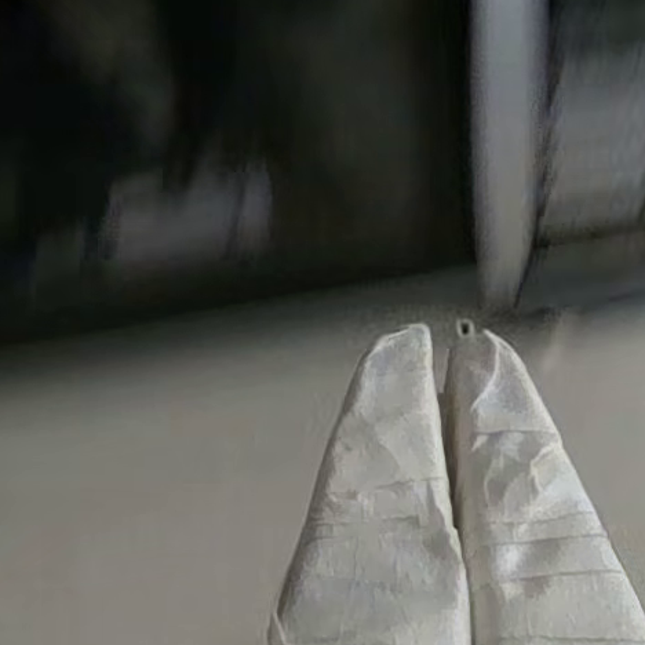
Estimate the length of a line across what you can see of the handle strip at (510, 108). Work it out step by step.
True size ≈ 3.9 cm
Endpoints: (472, 108), (542, 108)
Apparent size = 542 - 472 = 70 px
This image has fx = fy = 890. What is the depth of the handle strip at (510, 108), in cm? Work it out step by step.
Depth = focal length * true size / apparent size = 890 * 3.9 / 70 = 49.6 cm
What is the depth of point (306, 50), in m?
0.474
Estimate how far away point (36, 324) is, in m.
0.530
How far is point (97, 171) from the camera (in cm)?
49.0
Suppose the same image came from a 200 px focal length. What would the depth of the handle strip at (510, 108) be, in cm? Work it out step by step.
Depth = focal length * true size / apparent size = 200 * 3.9 / 70 = 11.1 cm
